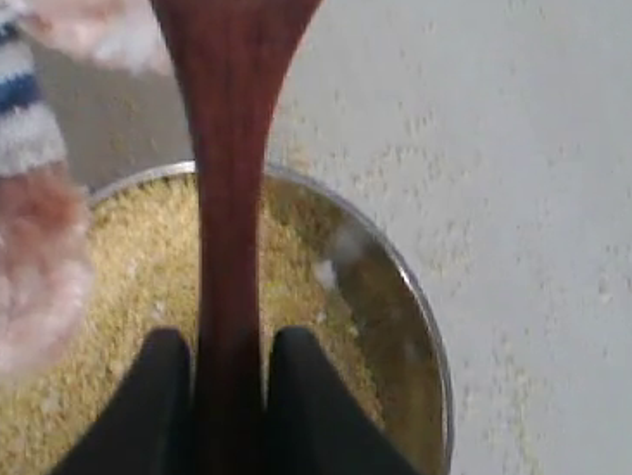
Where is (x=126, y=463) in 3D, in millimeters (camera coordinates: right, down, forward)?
(-18, 21, 82)

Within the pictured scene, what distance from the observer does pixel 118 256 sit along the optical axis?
24.6 centimetres

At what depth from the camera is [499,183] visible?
1.136 ft

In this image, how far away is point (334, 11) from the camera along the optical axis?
32.5cm

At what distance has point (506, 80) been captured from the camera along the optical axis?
0.351 metres

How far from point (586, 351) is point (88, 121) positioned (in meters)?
0.213

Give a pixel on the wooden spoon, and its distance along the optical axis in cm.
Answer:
(233, 28), 10.7 cm

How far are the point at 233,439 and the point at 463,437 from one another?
0.790 ft

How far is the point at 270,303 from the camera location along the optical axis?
0.884ft

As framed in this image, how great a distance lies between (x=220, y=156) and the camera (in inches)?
4.21

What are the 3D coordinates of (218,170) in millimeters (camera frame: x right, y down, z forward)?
(-12, -8, 107)

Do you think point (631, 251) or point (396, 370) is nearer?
point (396, 370)

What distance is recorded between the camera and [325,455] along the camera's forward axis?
0.086 m

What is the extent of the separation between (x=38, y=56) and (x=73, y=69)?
1.2 cm

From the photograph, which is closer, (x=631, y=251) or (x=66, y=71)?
(x=66, y=71)

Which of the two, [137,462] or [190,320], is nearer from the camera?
[137,462]

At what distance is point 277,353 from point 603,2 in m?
0.313

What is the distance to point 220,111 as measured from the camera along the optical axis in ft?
0.351
